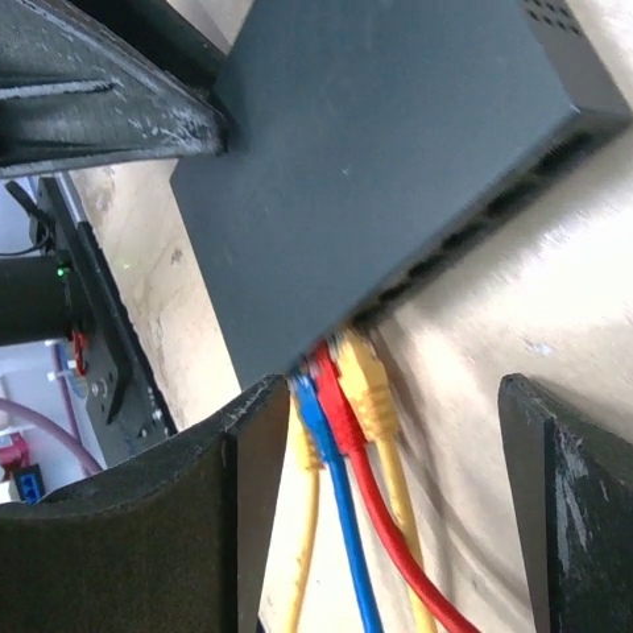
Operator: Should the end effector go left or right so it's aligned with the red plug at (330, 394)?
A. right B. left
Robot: B
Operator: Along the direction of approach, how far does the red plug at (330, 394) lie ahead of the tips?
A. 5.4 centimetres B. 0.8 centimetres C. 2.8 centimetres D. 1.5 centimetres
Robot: C
